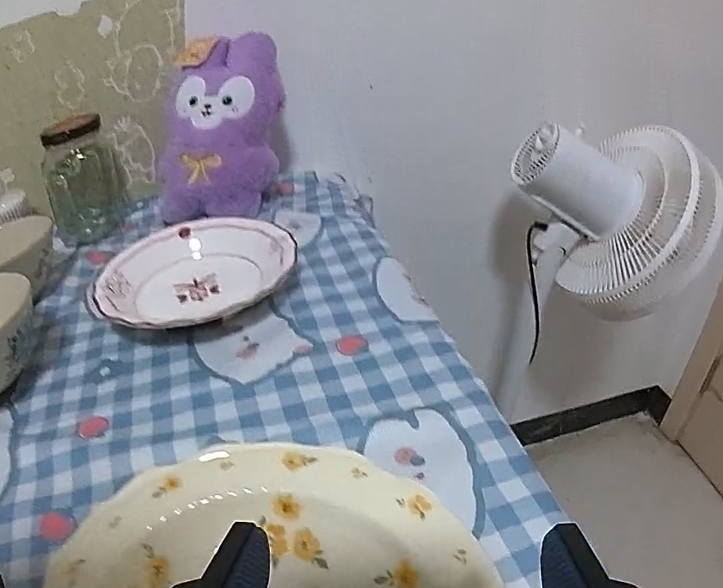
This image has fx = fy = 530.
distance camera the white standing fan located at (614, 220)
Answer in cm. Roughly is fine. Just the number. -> 62
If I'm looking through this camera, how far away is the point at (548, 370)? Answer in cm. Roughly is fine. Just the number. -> 110
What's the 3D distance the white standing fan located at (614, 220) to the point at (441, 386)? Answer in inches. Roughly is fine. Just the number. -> 16
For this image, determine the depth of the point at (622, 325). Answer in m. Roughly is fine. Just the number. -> 1.08
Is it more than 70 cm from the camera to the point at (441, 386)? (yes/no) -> No.
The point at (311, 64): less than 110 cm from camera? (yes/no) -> Yes.
